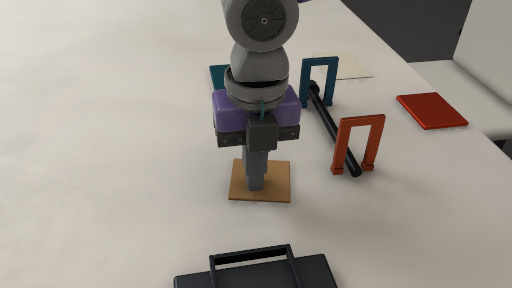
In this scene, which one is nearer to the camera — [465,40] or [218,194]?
[218,194]

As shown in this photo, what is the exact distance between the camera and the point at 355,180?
0.553 metres

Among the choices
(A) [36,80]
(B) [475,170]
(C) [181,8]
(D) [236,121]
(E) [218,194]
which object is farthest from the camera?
(C) [181,8]

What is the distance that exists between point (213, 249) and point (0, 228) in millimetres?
252

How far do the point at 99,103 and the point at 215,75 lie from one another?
8.34 inches

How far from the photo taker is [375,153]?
552mm

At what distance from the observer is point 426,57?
2570mm

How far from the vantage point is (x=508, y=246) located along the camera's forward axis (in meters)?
0.469

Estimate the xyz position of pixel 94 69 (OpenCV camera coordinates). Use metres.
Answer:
(-0.313, -0.145, 0.788)

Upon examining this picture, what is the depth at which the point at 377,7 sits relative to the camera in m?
3.289

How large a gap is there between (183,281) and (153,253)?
67mm

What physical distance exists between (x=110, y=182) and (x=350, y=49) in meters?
0.589

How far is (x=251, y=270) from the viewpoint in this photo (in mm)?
413

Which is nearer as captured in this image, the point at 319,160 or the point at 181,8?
the point at 319,160

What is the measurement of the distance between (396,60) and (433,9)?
283.7 centimetres

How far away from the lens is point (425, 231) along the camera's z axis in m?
0.484

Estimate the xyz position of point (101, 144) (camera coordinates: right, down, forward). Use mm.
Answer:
(-229, 1, 603)

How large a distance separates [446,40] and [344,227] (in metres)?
2.723

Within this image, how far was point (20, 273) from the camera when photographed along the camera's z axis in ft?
1.401

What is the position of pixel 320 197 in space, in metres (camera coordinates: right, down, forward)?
(0.083, 0.069, 0.525)

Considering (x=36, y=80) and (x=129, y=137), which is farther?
(x=36, y=80)

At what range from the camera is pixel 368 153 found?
1.803ft

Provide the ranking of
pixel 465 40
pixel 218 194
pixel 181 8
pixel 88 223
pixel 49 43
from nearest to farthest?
pixel 88 223
pixel 218 194
pixel 49 43
pixel 181 8
pixel 465 40
